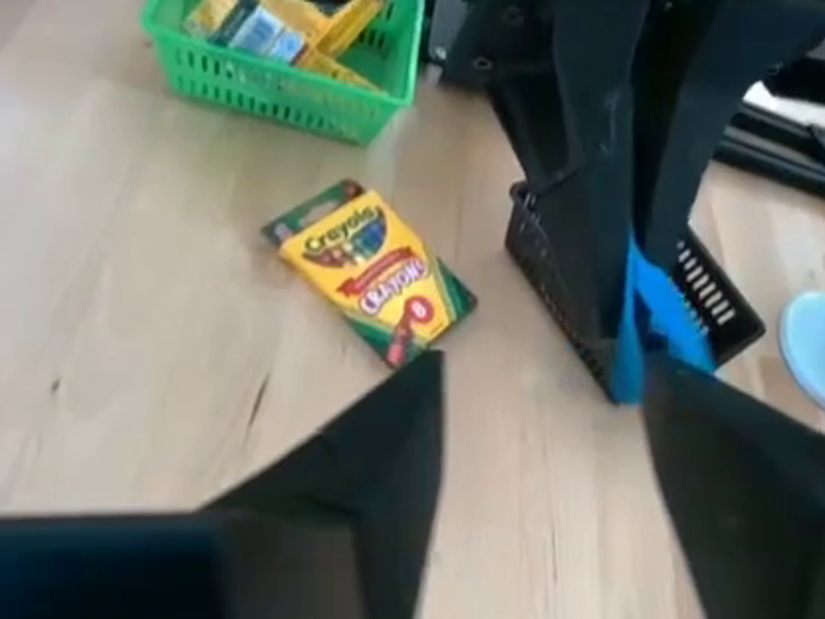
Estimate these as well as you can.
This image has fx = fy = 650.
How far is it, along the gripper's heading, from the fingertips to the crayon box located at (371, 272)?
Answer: 25.3 centimetres
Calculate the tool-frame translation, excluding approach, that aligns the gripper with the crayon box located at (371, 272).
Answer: 8.0 centimetres to the left and 7.6 centimetres down
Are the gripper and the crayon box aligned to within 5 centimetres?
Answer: No
